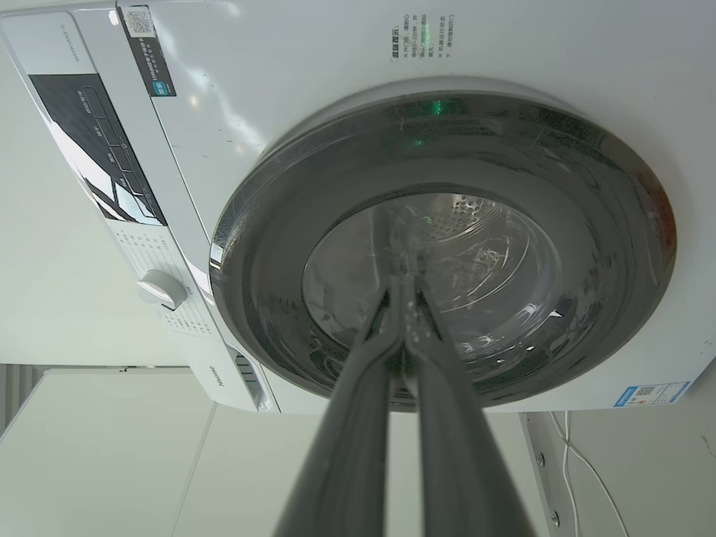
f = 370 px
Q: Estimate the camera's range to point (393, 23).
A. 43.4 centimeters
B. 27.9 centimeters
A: B
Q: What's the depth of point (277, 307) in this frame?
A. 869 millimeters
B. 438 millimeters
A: B
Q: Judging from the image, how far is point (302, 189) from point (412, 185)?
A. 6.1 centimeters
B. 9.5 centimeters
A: B
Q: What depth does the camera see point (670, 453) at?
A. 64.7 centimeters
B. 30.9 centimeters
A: A
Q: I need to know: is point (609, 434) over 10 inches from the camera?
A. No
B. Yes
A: B
